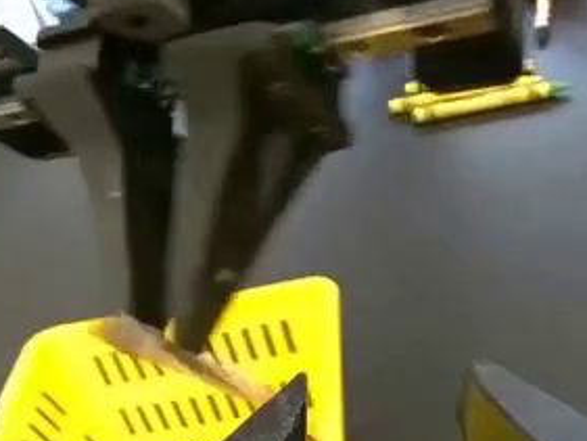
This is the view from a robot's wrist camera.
1. How far away does the spot at pixel x=533, y=289 sit from the point where this was shot? I need it in cm.
Maybe 27.7 cm.
2. How far away does the spot at pixel x=218, y=7 sit from the point where this was shot? I need it in cm.
Maybe 16.8 cm.
3. How far away does the spot at pixel x=385, y=368 sit from the point where this was shot? I need it in cm.
Maybe 26.3 cm.
